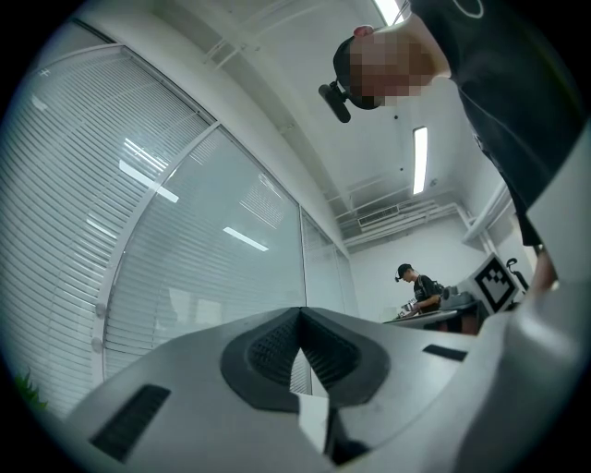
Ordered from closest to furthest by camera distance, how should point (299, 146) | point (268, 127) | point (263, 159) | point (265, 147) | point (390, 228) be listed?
point (263, 159), point (265, 147), point (268, 127), point (299, 146), point (390, 228)

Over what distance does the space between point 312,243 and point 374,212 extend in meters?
2.027

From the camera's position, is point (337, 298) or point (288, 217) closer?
point (288, 217)

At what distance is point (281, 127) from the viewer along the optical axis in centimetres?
181.8

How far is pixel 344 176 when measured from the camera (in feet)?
7.974

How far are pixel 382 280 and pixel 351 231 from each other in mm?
1373

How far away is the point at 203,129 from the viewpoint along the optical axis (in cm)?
67.8

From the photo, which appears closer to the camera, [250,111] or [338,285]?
[250,111]

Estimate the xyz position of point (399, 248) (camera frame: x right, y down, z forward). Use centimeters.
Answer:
(239.1, 27.1, 278.6)

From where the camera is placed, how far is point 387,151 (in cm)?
195.1

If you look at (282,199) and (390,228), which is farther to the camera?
(390,228)

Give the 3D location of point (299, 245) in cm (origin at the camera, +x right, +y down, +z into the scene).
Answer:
(3.5, 8.2, 126.3)

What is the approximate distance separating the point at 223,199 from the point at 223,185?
94mm

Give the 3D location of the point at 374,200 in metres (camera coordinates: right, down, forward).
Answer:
(1.809, -0.838, 2.910)

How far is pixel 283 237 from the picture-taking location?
108.2 cm

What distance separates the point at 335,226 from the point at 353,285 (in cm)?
133.4

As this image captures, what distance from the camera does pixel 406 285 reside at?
7.746 ft

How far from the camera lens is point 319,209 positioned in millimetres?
2229

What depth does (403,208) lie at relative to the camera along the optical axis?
261.7cm

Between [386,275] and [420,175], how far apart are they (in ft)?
6.843

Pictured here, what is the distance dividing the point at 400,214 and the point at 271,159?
2.820 metres

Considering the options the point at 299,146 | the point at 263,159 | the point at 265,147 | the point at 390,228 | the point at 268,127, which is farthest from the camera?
the point at 390,228

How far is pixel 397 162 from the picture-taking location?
82.67 inches
